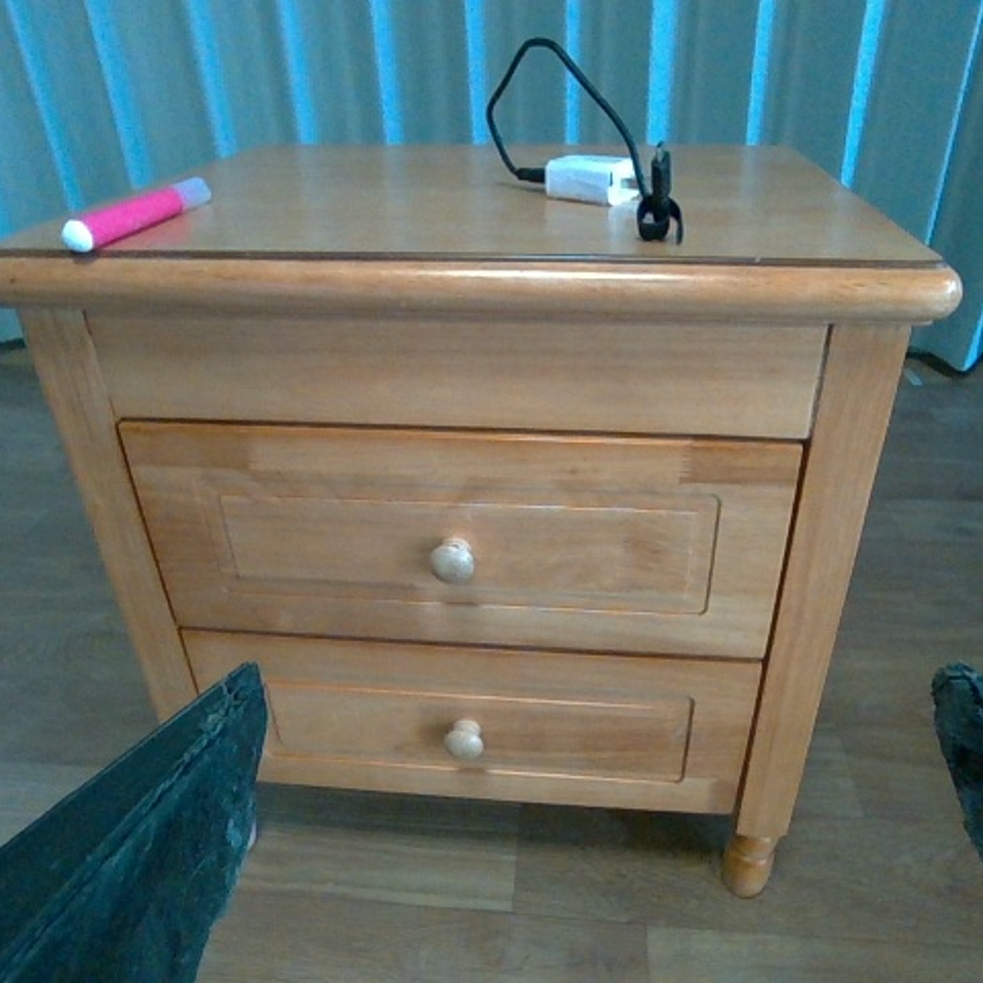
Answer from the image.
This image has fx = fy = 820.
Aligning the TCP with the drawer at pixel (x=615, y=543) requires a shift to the right.
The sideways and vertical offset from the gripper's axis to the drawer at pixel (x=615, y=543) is 4.4 cm right and 17.7 cm down.
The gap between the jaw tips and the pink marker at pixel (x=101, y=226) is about 41.0 cm.
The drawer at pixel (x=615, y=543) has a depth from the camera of 45.3 cm.
